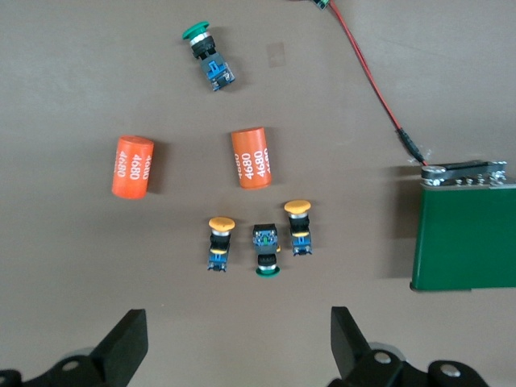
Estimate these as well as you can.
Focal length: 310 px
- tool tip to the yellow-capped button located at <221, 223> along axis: 29.9 cm
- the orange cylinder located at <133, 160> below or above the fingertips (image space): above
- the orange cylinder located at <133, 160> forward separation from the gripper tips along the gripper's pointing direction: 26.2 cm
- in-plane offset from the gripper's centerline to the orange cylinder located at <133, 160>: 16.1 cm left, 8.8 cm up
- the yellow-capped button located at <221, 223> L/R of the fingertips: left
